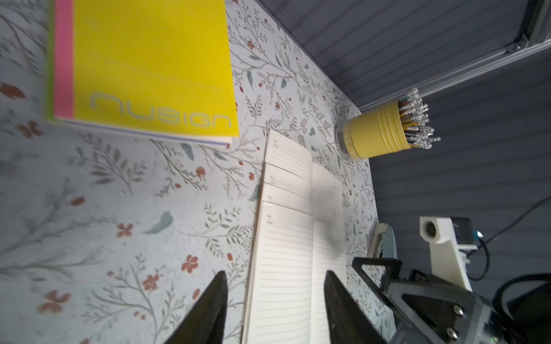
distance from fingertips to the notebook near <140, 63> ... 207 millimeters
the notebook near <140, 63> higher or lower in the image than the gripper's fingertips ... higher
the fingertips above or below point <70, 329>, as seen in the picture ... above
